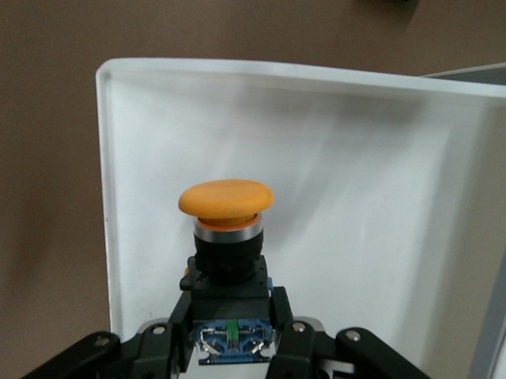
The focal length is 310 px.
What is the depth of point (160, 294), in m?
0.204
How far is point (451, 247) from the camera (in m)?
0.224
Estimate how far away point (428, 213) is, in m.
0.215
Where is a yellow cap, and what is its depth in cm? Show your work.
Pixel: (227, 203)
Opposite edges: (179, 203), (271, 203)
Size in pixels = 271 - 179 = 92 px
Actual size ≈ 3.9 cm
Depth = focal length · actual size / size in pixels = 310 · 3.9 / 92 = 13.1 cm
